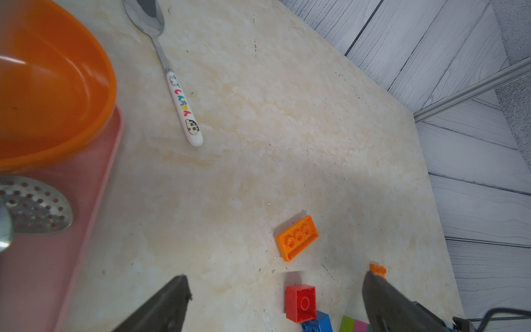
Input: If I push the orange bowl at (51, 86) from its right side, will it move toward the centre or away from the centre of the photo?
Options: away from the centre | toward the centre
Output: away from the centre
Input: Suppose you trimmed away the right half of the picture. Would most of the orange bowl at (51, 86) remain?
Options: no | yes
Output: yes
